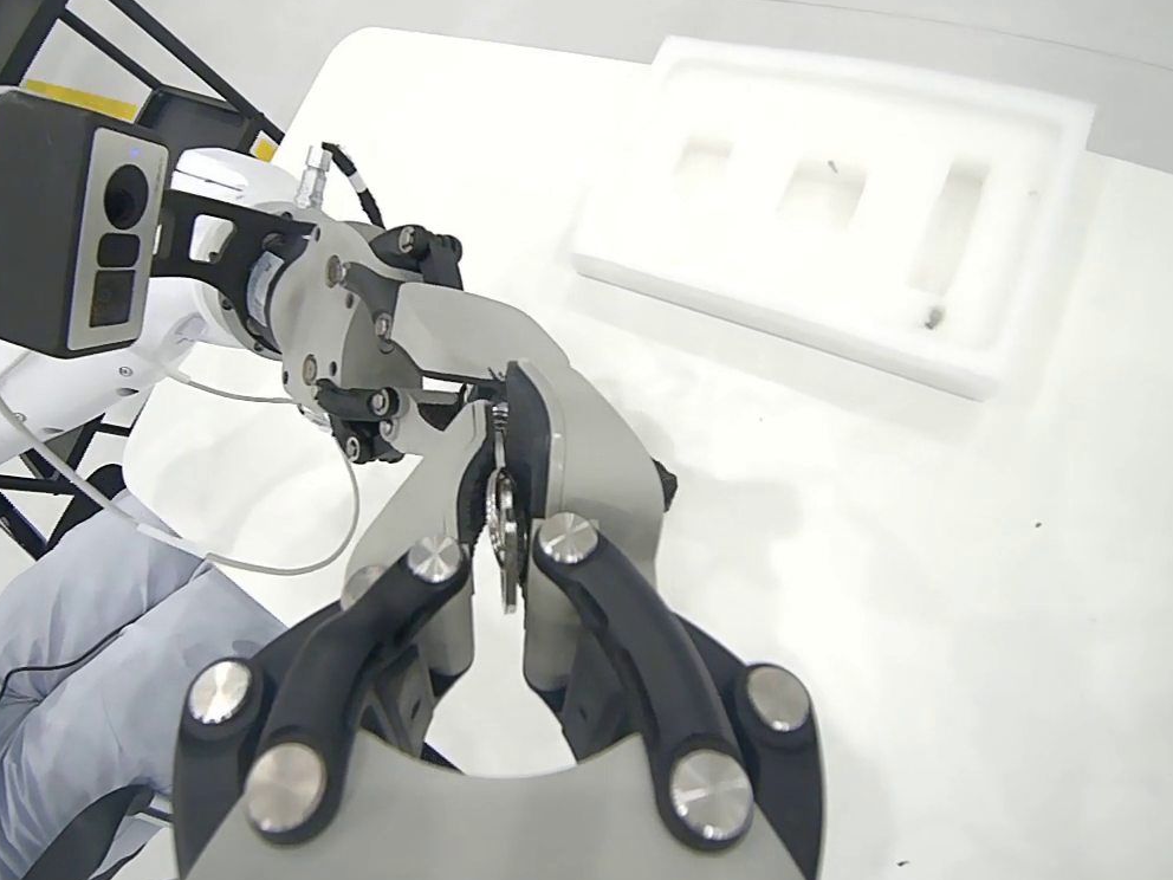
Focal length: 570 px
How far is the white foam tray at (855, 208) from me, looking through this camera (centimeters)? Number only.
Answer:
38.6
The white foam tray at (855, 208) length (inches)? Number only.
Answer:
12.2
